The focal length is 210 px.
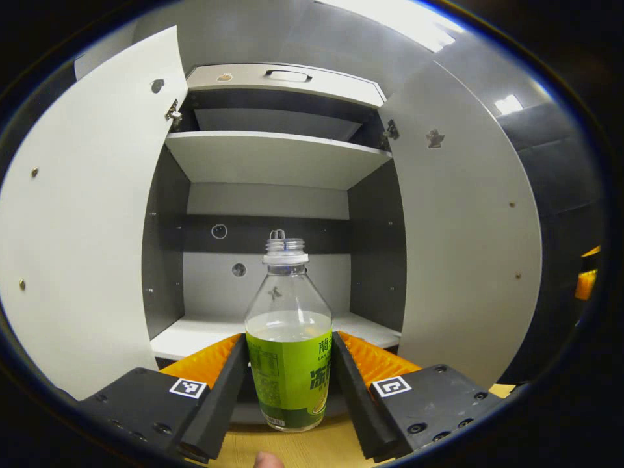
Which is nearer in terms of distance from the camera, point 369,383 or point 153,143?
point 369,383

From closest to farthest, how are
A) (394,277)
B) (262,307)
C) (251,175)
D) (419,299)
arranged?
(262,307) → (419,299) → (394,277) → (251,175)

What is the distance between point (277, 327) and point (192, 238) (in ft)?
1.719

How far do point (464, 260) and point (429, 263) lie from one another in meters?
0.074

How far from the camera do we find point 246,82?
13.42 inches

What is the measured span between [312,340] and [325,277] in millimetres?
517

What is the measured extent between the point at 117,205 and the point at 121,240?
53 mm

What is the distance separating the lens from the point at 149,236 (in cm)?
28.6

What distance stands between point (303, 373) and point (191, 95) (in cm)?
60.0

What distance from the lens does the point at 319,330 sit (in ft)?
0.383

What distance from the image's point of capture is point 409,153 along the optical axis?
362 millimetres

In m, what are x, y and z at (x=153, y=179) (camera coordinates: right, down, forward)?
(-0.281, -0.115, 0.283)

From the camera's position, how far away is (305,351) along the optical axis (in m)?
0.107

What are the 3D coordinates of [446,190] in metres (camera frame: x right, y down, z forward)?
(0.221, -0.080, 0.282)

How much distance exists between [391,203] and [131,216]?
0.505 metres

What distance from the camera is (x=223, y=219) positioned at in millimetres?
562

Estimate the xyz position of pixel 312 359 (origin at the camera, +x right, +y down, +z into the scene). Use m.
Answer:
(0.003, 0.089, 0.109)

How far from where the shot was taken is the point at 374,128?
481 millimetres

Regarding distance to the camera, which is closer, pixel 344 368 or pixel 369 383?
pixel 369 383

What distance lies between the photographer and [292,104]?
0.437 meters

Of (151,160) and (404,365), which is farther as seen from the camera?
(151,160)

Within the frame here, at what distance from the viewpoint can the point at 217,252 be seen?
0.542 meters

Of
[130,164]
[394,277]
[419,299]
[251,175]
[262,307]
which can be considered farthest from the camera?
[251,175]
